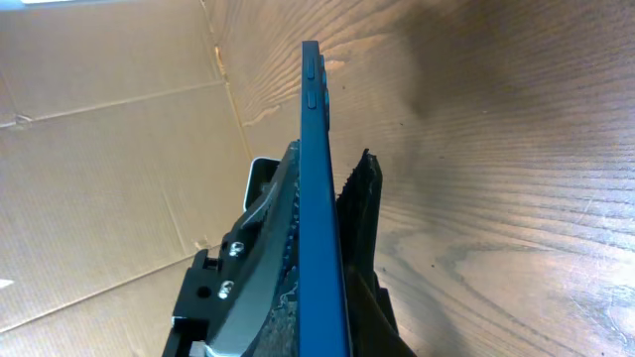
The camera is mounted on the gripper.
Checking point (110, 32) against point (474, 28), the one with less depth is point (474, 28).
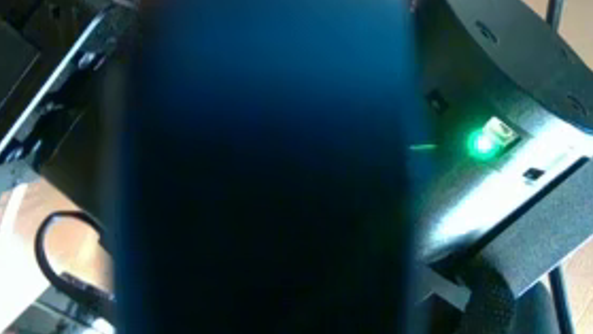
Checking point (460, 307) against point (472, 13), the one with less depth is point (472, 13).
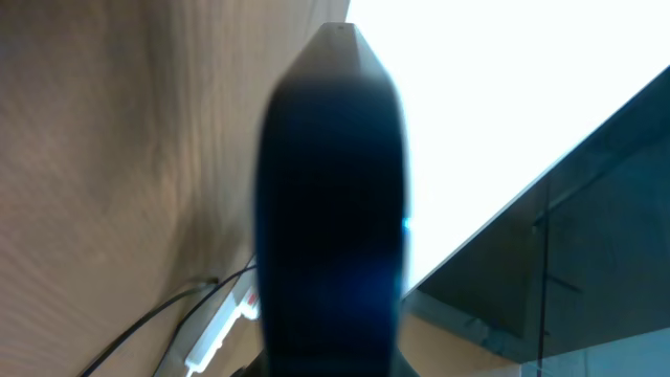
Checking point (500, 148) against point (15, 269), the one with less depth is point (15, 269).
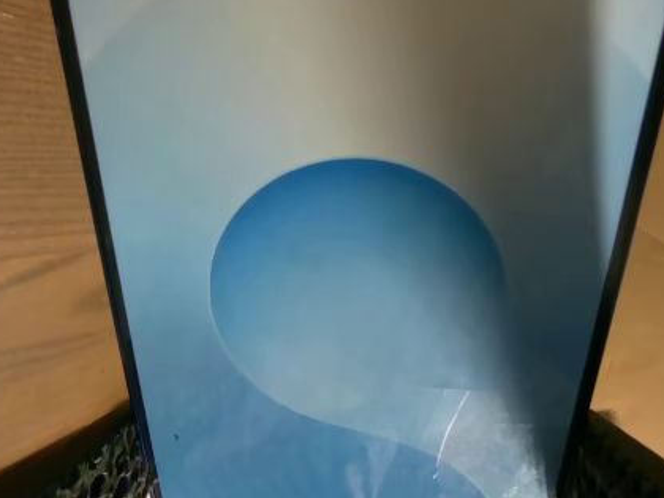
Checking point (362, 101) against point (656, 286), the one with less depth is point (362, 101).
